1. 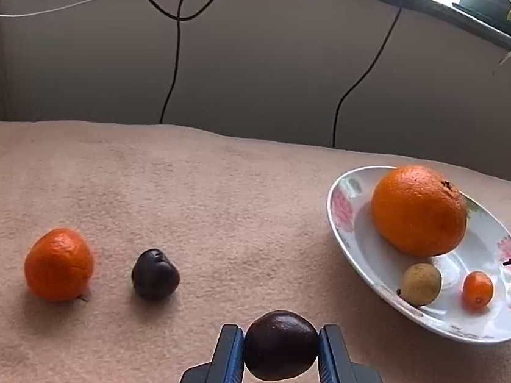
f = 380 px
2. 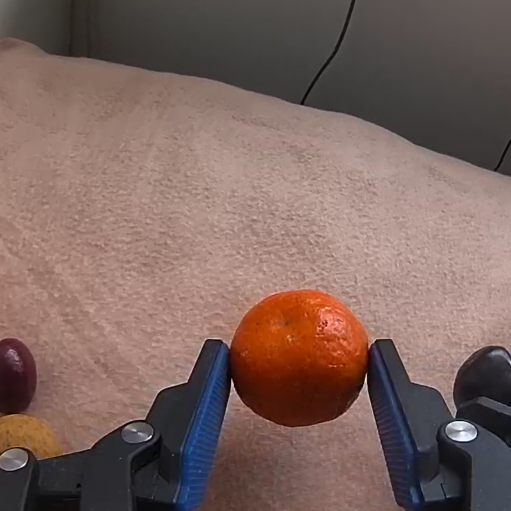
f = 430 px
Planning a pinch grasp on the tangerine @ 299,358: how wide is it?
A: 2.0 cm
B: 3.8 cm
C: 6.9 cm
B: 3.8 cm

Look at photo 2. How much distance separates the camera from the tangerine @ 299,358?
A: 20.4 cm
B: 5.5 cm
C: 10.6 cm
C: 10.6 cm

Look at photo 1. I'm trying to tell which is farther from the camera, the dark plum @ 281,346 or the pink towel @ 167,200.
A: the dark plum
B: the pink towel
B: the pink towel

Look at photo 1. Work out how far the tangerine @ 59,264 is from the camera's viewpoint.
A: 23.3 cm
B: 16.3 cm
B: 16.3 cm

